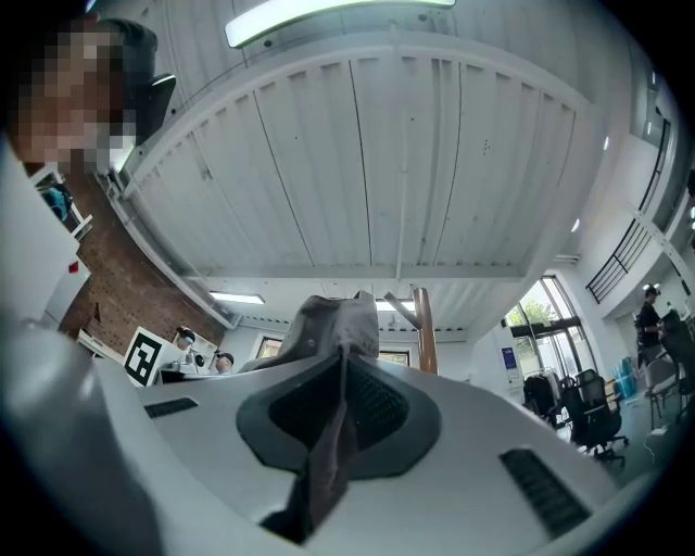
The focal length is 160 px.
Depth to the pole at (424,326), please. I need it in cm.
29.8 cm.
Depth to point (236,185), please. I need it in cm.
135.8 cm.
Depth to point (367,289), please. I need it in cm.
232.8 cm.
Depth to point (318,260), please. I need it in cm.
201.8 cm.
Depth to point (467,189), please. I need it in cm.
112.2 cm.
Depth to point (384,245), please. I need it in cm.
172.1 cm.
